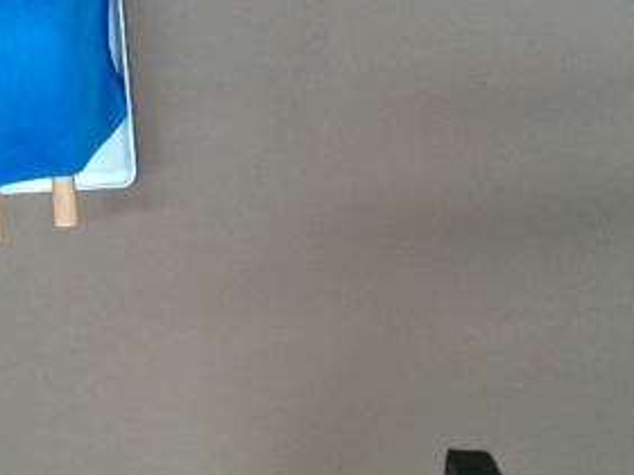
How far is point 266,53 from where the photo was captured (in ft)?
2.031

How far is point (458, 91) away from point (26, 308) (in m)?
0.361

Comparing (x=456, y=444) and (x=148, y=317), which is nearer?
(x=148, y=317)

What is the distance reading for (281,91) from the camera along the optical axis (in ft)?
2.058

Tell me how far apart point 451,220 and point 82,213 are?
0.274 meters

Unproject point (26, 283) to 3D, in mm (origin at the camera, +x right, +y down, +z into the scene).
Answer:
(-221, 35, 652)

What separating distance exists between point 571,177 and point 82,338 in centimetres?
38.5

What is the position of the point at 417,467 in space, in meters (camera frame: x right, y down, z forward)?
(0.077, 0.180, 0.714)

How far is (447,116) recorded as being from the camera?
2.101ft

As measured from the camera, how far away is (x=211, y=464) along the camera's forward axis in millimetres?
702

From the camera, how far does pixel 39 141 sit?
507 millimetres

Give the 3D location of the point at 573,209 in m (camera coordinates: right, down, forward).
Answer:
(0.188, -0.022, 0.666)

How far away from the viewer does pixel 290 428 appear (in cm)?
69.8

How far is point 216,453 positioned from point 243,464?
0.023m

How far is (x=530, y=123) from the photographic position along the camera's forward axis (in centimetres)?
64.6

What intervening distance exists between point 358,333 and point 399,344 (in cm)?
3.3

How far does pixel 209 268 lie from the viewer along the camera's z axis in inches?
25.94

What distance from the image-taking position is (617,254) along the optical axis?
2.224 ft

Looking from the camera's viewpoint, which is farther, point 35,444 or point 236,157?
point 35,444

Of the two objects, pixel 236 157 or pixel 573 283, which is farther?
pixel 573 283

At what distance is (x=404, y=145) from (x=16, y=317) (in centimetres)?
31.9
